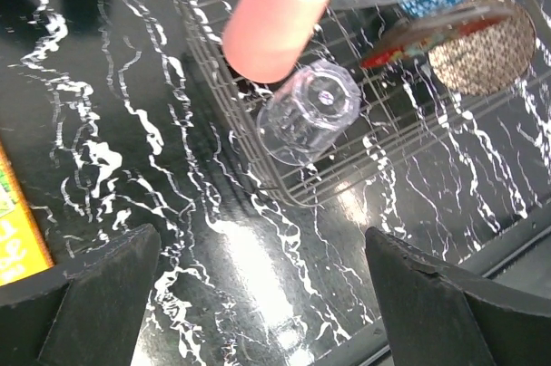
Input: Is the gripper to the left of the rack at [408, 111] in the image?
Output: Yes.
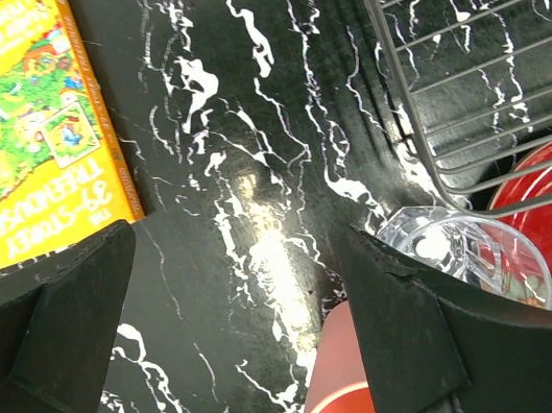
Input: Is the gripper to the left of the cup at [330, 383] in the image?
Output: Yes.
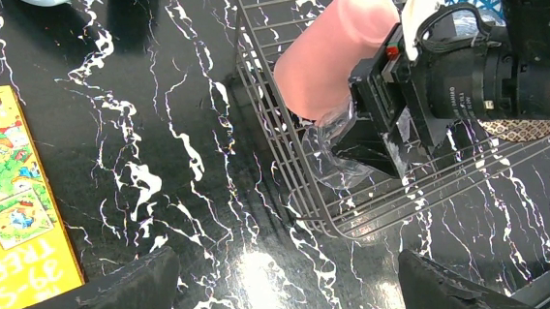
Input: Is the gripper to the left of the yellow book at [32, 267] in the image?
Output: No.
